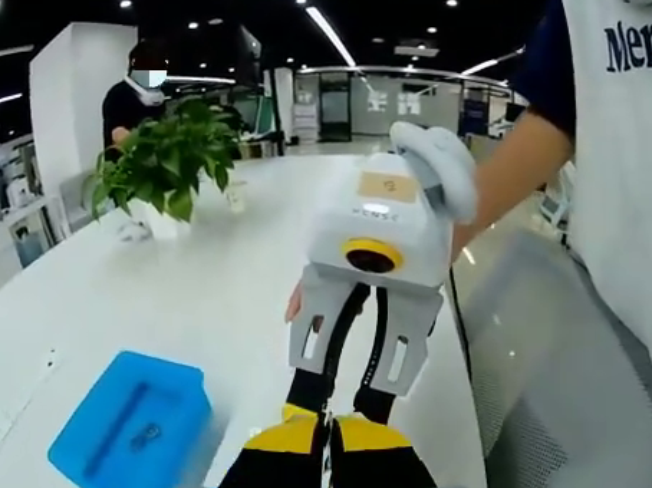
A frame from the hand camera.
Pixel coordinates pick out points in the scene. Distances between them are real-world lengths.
1. How far do you reckon the spot at (496, 102) is from the spot at (85, 250)?
~673.1 centimeters.
2. What is the distance between the camera and the spot at (463, 104)?
~526.9 centimeters.
3. What's the difference between how far the spot at (496, 102) is and how far the spot at (286, 161) is from the camera?
~339.0 centimeters.
4. Checking: how far is the spot at (140, 360) from my camera right now?
~27.3 centimeters.
5. Camera distance of the spot at (299, 203)?
~90.0 centimeters.
